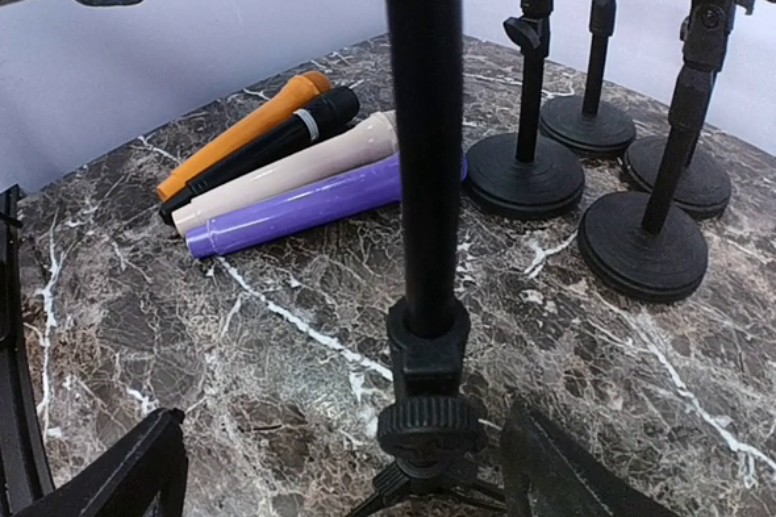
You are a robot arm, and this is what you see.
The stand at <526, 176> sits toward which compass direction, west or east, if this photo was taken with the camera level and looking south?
West
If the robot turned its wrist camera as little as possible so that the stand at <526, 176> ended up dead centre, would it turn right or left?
Right
